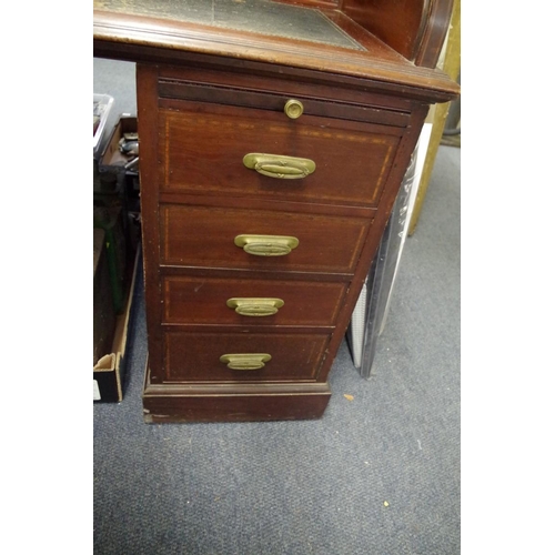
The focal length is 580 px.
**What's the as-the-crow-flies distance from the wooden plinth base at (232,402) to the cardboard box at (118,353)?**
About 25.8 centimeters.

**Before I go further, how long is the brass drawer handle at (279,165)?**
That's around 10.7 centimeters.

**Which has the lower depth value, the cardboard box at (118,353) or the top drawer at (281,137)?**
Looks like the top drawer.

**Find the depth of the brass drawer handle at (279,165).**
It's about 87.0 centimeters away.

